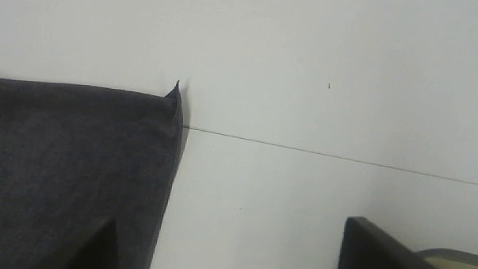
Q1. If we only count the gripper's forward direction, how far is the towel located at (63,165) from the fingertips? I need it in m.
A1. 0.321 m

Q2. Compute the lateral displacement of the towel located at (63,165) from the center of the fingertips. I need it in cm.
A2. left by 18.3 cm

